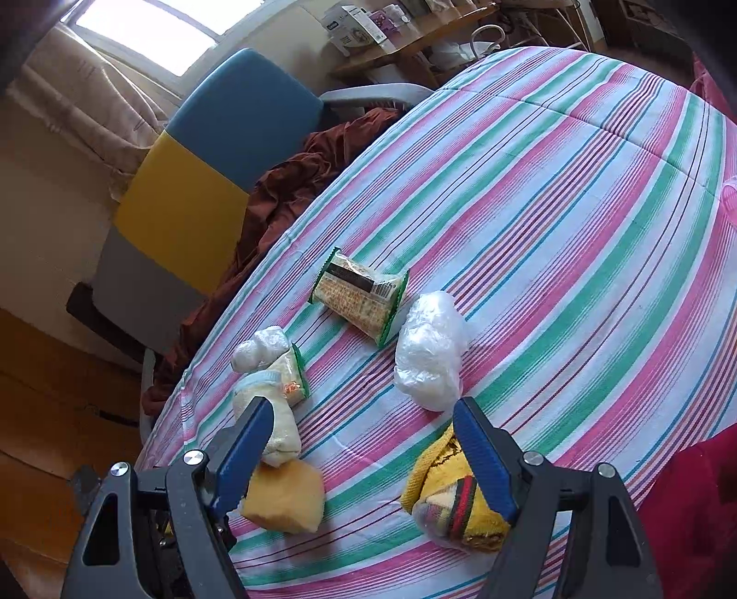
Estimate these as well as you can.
distance camera to the rolled yellow sock at (449,498): 0.101 metres
camera range to the spot at pixel (493,327): 0.170 metres
less depth (the spot at pixel (560,356) vs the spot at pixel (540,228)): The spot at pixel (560,356)
depth of the spot at pixel (544,466): 0.064 metres
estimated depth of the spot at pixel (587,341): 0.127 metres
camera range to the spot at pixel (313,355): 0.263 metres
distance between the rolled yellow sock at (449,498) and the spot at pixel (226,258): 0.944 metres
